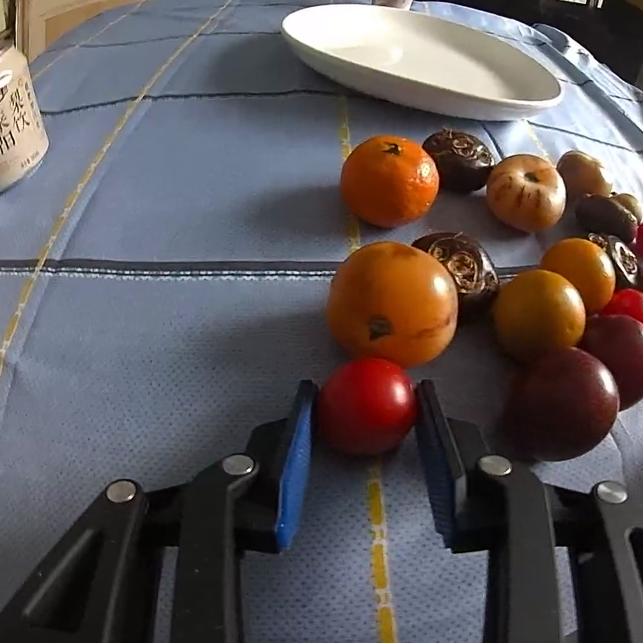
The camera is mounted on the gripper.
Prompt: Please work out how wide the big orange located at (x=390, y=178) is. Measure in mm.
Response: 44 mm

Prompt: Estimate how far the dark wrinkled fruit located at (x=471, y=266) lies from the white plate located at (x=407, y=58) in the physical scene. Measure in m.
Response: 0.278 m

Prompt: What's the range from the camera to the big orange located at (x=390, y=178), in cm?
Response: 16.1 cm

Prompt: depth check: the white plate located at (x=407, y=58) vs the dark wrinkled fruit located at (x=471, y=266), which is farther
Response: The white plate

